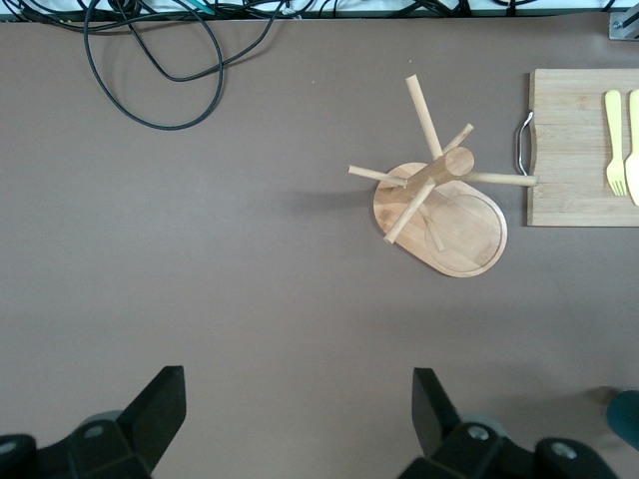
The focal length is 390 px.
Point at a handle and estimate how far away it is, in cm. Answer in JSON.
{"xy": [613, 97], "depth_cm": 57.6}
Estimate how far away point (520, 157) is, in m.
0.60
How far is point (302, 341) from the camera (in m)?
0.62
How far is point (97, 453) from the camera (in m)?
0.10
